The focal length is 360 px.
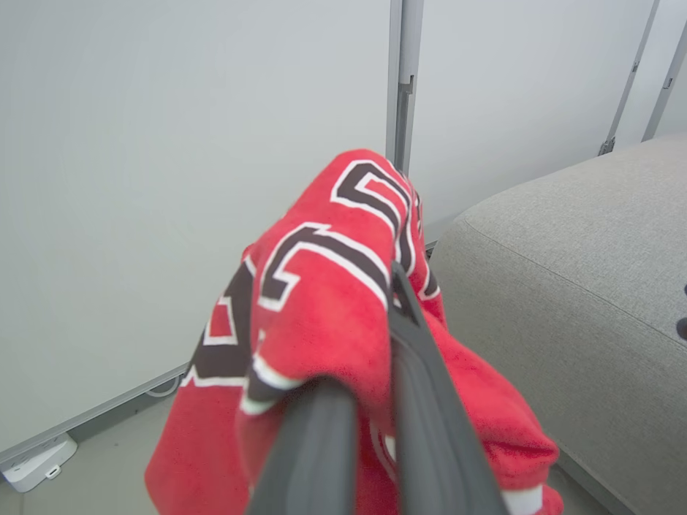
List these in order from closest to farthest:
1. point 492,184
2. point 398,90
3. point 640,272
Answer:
point 640,272 → point 398,90 → point 492,184

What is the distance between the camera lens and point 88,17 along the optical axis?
0.385 m

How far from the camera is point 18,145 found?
0.404m

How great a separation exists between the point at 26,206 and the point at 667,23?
171.1 cm

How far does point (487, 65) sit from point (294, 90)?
1.553 ft

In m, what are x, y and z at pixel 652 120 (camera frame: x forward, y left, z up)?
(1.179, -1.149, 0.514)

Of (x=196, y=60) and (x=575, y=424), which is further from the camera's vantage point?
(x=196, y=60)

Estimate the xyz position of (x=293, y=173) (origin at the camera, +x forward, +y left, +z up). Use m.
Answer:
(0.608, 0.084, 0.142)

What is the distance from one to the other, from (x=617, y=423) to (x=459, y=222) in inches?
13.09

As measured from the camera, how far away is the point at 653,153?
680 mm

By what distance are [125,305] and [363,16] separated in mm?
572

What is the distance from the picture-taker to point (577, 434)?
0.414 meters

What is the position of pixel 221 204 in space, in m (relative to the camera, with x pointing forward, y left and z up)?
(0.564, 0.186, 0.081)

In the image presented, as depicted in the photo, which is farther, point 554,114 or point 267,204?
point 554,114

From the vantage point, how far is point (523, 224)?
483 millimetres

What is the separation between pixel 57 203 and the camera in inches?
17.70

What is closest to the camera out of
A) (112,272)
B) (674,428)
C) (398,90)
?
(674,428)

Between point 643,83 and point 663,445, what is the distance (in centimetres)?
140.0

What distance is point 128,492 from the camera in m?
0.565

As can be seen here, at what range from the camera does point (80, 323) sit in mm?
528

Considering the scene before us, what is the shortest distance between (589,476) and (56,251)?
0.735 meters

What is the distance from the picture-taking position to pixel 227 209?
57.3 centimetres

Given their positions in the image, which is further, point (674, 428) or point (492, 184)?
point (492, 184)
